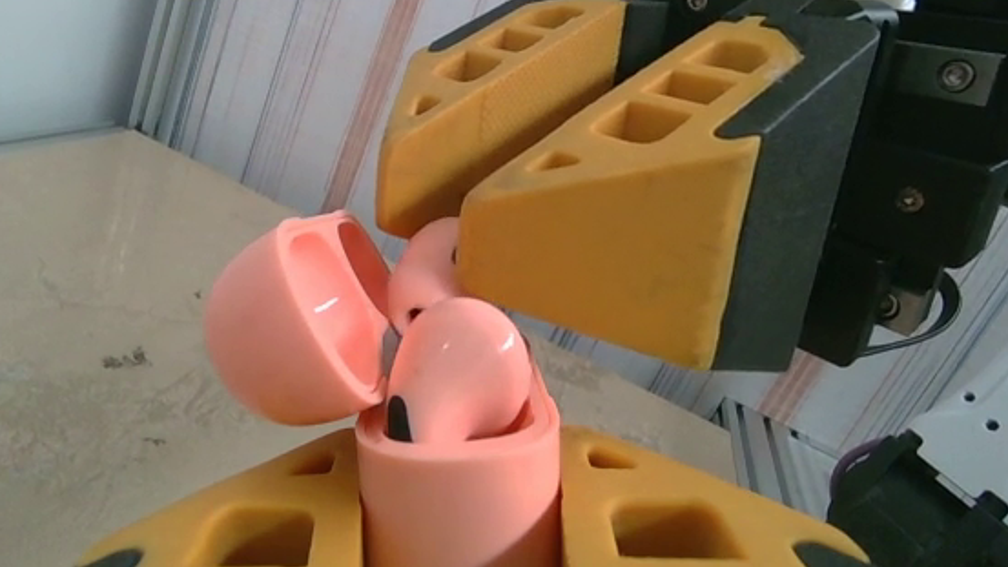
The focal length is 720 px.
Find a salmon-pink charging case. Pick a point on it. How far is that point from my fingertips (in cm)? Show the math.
Where the fingertips would meet: at (469, 470), depth ≈ 9.3 cm
Salmon-pink charging case: at (298, 323), depth ≈ 7.3 cm
Ahead = object depth − fingertip depth = 7.3 − 9.3 = -2.0 cm
Right of the fingertips ≈ -1.8 cm
Down from the fingertips ≈ -2.3 cm
Distance = √(ahead² + right² + down²) = √((-2.0)² + (-1.8)² + (-2.3)²) = 3.5 cm
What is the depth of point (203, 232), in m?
0.653
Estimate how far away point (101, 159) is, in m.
0.706
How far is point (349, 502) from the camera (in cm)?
7.4
